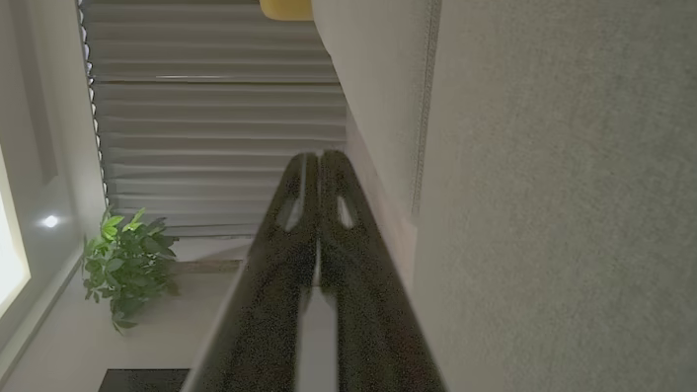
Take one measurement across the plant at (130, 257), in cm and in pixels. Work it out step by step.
Actual span ≈ 74.5 cm
Edge pixels: (130, 217), (130, 327)
Span in pixels = 327 − 217 = 110 px
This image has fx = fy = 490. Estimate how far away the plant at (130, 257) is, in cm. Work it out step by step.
Depth = focal length × actual span / span in pixels = 490 × 74.5 / 110 = 331.9 cm
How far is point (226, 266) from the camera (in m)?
3.615
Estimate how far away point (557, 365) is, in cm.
20.8
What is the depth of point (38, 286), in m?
3.591
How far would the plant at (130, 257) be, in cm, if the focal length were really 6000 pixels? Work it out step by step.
Depth = focal length × actual span / span in pixels = 6000 × 74.5 / 110 = 4063.6 cm
